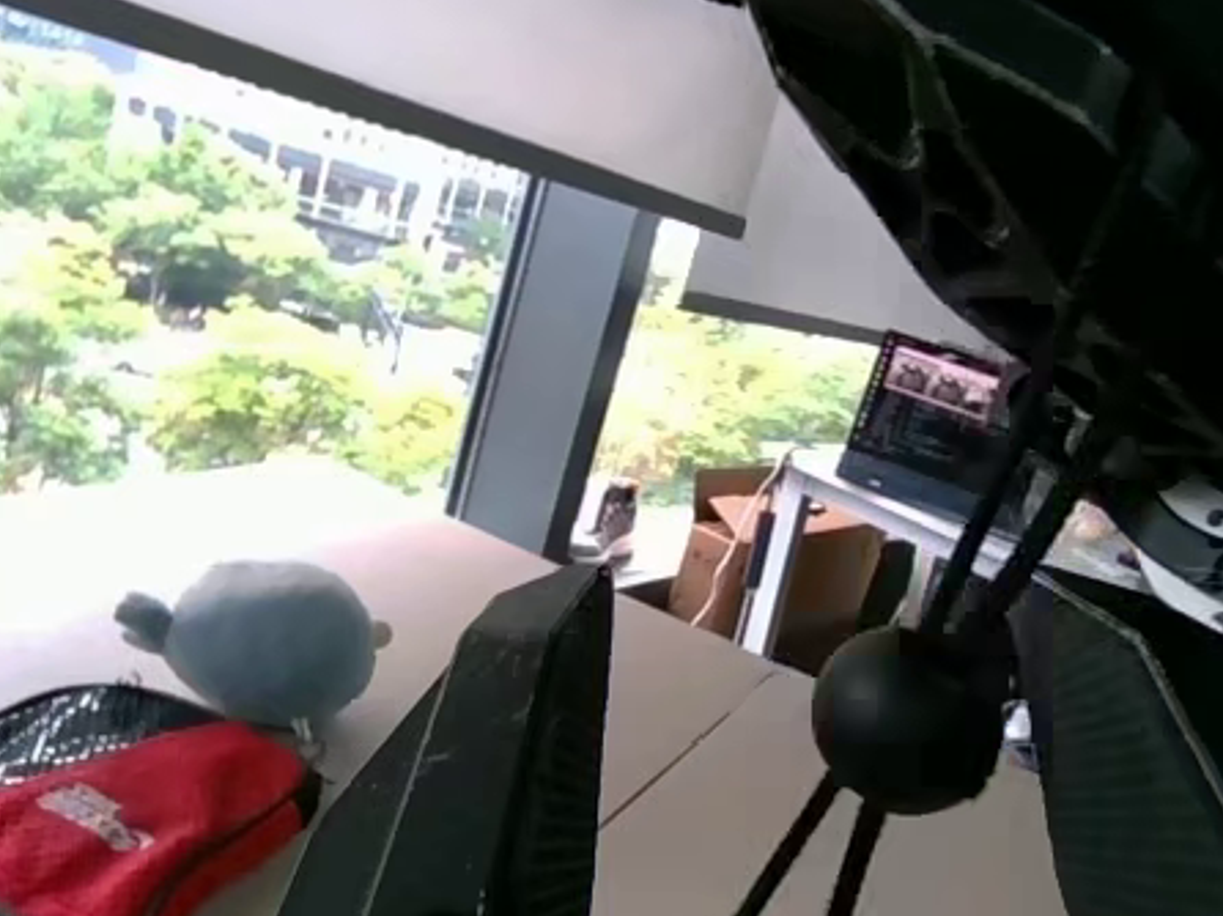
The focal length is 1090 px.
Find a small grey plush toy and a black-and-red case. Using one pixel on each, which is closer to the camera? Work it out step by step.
Small grey plush toy: pixel (250, 643), depth ≈ 41.4 cm
Black-and-red case: pixel (17, 854), depth ≈ 29.6 cm
Comparison: 29.6 < 41.4
Answer: black-and-red case
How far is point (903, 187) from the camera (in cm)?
10.0
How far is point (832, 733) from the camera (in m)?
0.110
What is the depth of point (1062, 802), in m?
0.092
